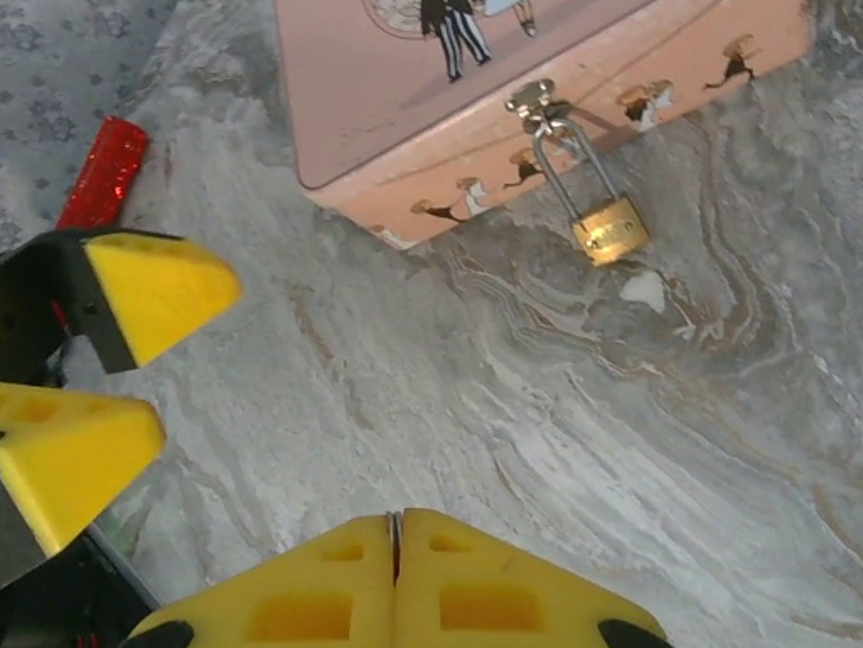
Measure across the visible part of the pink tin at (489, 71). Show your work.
Actual span: about 24.5 cm
Opposite edges: (284, 71), (767, 71)
Span in pixels = 767 - 284 = 483 px
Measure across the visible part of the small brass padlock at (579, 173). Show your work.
Actual span: about 9.2 cm
Opposite edges: (531, 82), (622, 255)
Span in pixels = sqrt((622 - 531)^2 + (255 - 82)^2) = 195 px
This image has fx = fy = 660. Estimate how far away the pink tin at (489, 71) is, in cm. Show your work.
Distance = focal length * actual span / span in pixels = 660 * 24.5 / 483 = 33.5 cm
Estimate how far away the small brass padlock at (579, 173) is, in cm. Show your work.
Distance = focal length * actual span / span in pixels = 660 * 9.2 / 195 = 31.1 cm
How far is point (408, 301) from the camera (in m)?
0.382
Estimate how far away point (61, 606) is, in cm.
41.6
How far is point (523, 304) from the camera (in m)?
0.342
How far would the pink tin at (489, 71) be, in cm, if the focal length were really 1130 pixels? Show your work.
Distance = focal length * actual span / span in pixels = 1130 * 24.5 / 483 = 57.3 cm
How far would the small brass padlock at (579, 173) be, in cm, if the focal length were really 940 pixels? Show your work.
Distance = focal length * actual span / span in pixels = 940 * 9.2 / 195 = 44.3 cm
